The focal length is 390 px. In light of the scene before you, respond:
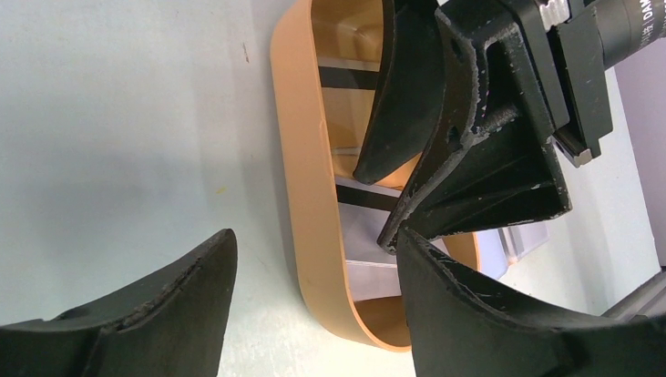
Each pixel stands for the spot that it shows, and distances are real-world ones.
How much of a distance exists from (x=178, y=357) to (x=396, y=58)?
0.144m

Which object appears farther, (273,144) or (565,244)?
(565,244)

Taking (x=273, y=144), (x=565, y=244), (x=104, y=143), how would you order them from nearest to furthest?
1. (x=104, y=143)
2. (x=273, y=144)
3. (x=565, y=244)

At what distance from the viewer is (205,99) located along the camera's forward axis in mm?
185

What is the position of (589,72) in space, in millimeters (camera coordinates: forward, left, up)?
(122, -79, 36)

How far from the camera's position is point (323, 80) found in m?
0.225

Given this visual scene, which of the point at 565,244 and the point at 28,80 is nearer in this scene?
the point at 28,80

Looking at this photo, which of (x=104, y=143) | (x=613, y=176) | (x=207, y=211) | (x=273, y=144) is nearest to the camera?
(x=104, y=143)

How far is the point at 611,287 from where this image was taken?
1.497 ft

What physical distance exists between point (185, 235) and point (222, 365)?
0.194 ft

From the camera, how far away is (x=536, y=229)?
0.334 meters

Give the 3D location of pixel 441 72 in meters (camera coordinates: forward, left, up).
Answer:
(0.183, -0.050, 0.054)

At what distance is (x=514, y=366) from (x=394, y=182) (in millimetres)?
193

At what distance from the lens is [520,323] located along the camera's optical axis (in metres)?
0.063

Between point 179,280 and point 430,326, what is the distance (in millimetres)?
65

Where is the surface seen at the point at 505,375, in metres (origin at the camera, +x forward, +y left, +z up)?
(0.063, -0.028, -0.030)

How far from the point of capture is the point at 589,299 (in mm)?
412

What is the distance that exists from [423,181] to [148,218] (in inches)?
4.44

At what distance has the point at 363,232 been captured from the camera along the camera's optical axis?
0.703ft

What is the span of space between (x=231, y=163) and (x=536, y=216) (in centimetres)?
13.6

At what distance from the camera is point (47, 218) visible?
13.8cm

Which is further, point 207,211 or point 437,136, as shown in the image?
point 207,211

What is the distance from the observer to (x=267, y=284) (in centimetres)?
18.8
